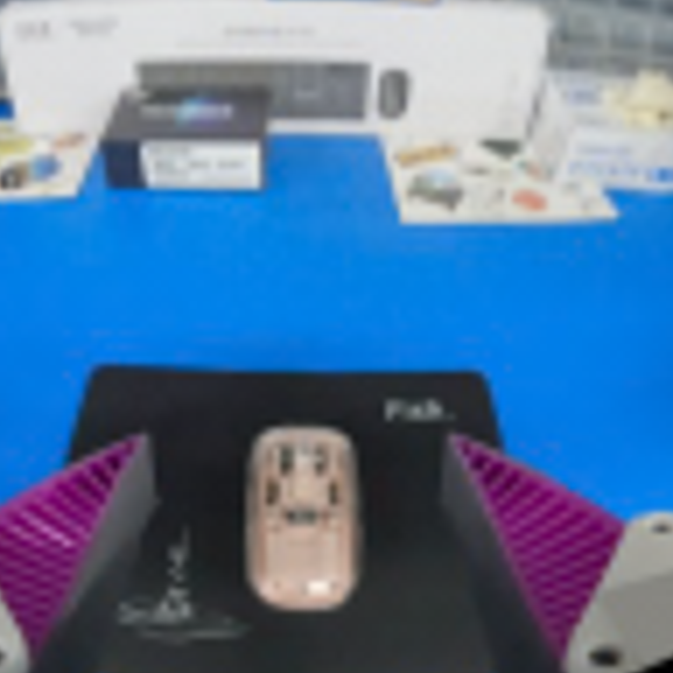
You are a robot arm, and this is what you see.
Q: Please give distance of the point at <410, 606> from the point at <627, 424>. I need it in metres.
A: Roughly 0.192 metres in a straight line.
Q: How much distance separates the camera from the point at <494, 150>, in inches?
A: 23.0 inches.
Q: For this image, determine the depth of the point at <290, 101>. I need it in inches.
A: That's 21.9 inches.
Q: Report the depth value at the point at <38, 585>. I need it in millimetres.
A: Maybe 94 millimetres.
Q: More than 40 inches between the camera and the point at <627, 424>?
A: no
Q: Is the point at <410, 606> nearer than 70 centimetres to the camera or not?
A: yes
